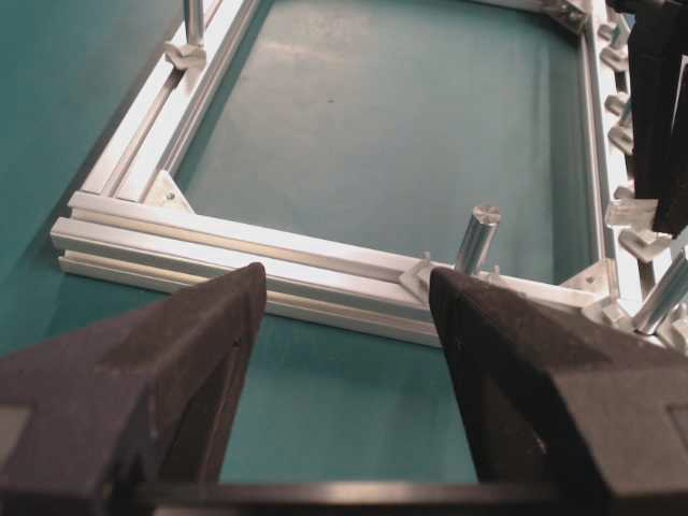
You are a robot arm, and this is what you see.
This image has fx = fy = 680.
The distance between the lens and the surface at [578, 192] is 417 mm.
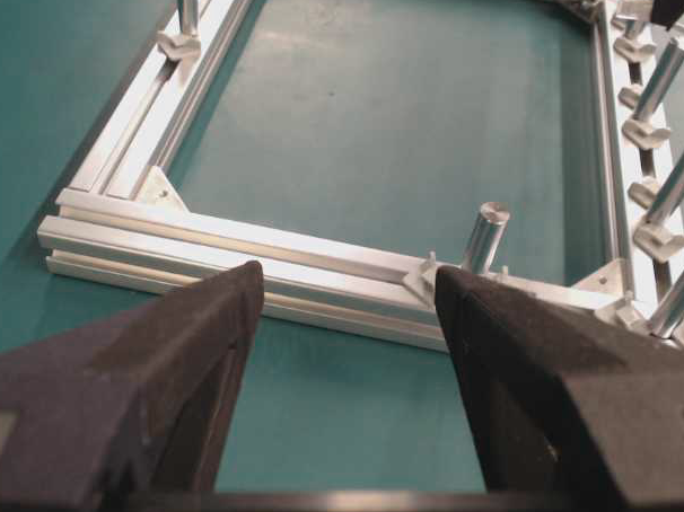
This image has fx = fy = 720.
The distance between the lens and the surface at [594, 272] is 378 mm.
